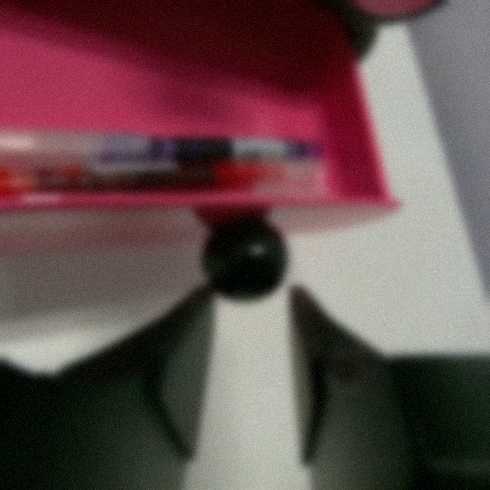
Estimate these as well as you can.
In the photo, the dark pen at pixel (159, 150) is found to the left of the gripper.
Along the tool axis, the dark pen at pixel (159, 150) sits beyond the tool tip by 0.03 metres.
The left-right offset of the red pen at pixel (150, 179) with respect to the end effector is 0.03 metres to the left.
